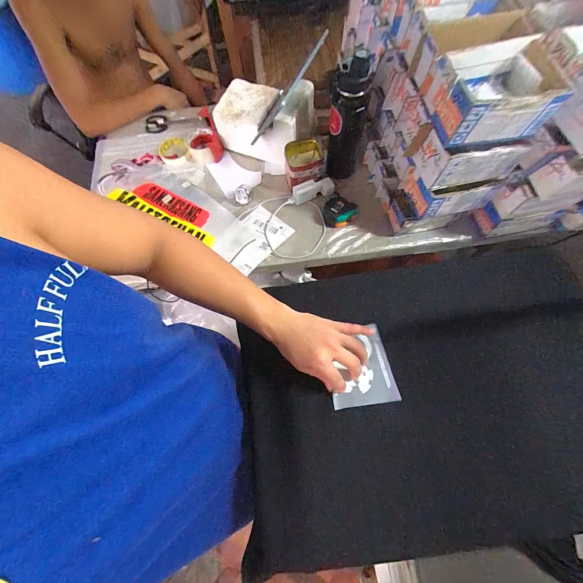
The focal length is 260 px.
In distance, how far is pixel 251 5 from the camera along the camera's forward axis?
1270 millimetres

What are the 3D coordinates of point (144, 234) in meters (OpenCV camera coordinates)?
(-0.179, -0.069, 0.321)

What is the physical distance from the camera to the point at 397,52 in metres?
0.545

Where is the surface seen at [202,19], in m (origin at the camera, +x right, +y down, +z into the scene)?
(-0.685, -2.082, 2.030)

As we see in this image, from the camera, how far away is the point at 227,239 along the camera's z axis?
68.5 cm

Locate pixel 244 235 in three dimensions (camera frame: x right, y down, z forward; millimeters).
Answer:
(-123, -145, 691)

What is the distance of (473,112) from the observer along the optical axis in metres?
0.392

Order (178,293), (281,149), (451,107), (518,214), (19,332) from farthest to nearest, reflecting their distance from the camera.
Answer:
(281,149) → (518,214) → (451,107) → (178,293) → (19,332)

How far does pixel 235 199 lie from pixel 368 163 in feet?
1.281

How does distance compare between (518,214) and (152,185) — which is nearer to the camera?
(518,214)

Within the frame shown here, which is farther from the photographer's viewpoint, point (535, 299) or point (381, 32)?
point (381, 32)

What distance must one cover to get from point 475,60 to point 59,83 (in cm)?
108.2

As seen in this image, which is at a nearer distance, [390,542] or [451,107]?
[390,542]

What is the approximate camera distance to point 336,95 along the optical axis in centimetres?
55.9

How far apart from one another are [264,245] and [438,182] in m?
0.399

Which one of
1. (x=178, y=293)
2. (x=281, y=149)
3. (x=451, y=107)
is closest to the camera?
(x=178, y=293)

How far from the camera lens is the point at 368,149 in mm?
722

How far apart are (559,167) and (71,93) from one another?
4.157 feet

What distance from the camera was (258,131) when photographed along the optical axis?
695mm

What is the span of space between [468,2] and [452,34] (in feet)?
0.280

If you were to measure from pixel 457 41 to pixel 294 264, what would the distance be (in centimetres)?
51.6

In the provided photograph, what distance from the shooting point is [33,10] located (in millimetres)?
682

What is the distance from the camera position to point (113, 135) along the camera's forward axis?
881 millimetres
